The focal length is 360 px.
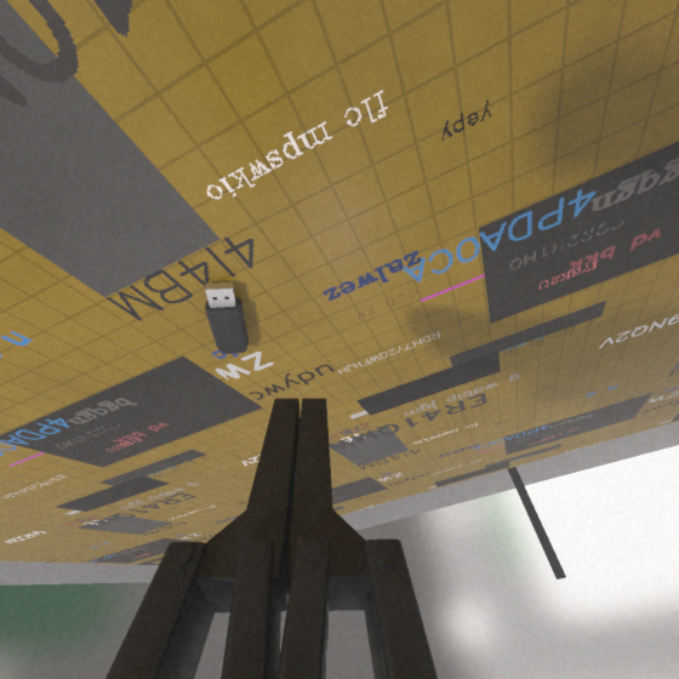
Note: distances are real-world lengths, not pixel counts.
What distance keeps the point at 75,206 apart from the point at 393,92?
117mm

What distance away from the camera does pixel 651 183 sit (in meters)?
0.16

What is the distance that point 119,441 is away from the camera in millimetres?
273

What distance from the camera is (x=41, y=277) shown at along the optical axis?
0.15 meters

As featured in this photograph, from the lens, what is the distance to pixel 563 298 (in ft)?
0.73

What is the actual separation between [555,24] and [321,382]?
20.7 centimetres

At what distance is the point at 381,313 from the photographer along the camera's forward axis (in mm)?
204

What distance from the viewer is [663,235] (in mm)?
192

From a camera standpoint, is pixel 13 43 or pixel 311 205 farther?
pixel 311 205

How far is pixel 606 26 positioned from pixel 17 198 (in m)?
0.20

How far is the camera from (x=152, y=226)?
0.14 m

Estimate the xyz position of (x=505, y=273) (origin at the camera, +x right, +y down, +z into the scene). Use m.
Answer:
(0.090, -0.036, 0.195)

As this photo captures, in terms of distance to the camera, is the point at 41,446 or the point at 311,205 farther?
the point at 41,446

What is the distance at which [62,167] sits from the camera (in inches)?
4.64

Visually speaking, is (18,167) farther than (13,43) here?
Yes

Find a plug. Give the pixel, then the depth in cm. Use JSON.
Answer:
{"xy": [226, 318], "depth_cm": 17.3}

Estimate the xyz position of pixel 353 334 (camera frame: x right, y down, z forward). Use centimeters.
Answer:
(0.8, -0.3, 21.5)

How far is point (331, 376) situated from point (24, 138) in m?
0.19
